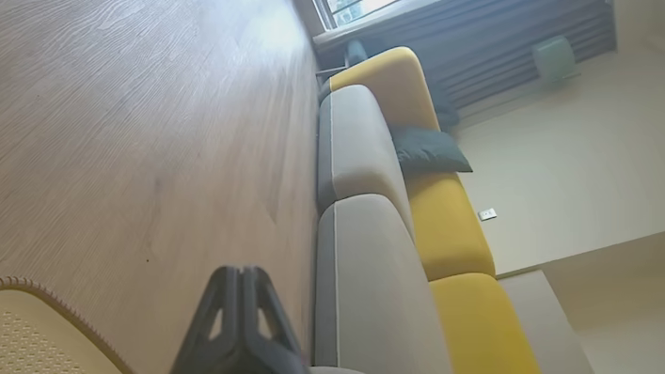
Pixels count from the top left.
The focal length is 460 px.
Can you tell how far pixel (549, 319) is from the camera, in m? Roughly 2.264 meters from the viewpoint.
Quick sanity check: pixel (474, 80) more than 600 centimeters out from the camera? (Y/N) N.
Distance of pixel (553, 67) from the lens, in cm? About 368.8 centimeters.
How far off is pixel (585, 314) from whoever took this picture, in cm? Its depth is about 274.5 centimeters.
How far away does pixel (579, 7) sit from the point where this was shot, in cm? Estimated at 370.1 centimeters.
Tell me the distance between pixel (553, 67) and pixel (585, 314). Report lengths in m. About 1.847 meters.
